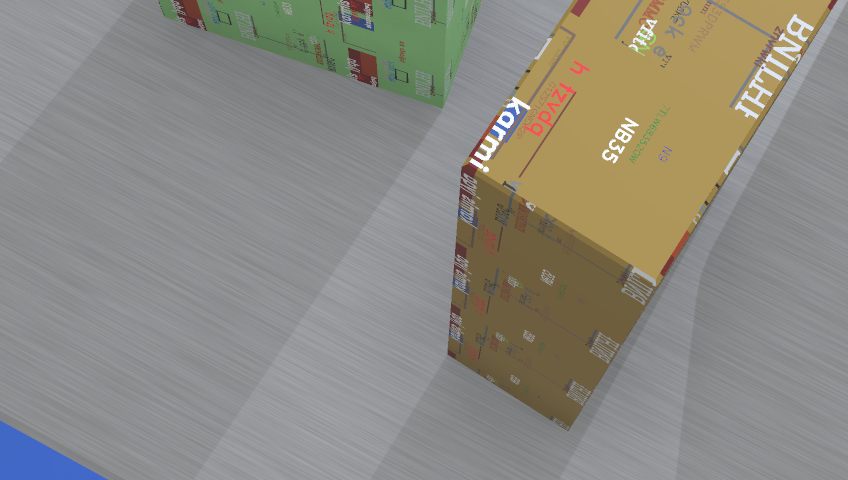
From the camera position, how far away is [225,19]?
45.6 cm

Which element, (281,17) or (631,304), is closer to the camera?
(631,304)

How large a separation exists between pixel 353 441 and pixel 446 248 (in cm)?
6.0

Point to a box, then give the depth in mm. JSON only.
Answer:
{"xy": [606, 180], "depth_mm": 278}

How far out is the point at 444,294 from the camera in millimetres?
452

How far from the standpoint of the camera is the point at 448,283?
0.453 metres

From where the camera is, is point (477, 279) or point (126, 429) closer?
point (477, 279)

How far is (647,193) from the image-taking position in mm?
277

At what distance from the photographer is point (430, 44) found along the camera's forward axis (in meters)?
0.421

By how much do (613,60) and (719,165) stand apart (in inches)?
1.02

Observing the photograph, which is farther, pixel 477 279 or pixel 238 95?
pixel 238 95

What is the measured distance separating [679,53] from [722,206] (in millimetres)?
181

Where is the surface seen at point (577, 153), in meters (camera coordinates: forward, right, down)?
(0.279, 0.026, -0.015)

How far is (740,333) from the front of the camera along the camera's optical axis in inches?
17.69

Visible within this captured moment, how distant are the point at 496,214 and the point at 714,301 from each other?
17.4cm

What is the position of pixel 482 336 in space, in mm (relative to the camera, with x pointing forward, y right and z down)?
(397, 14, 23)

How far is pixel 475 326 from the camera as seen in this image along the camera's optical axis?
0.391 metres

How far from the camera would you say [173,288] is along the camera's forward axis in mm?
452
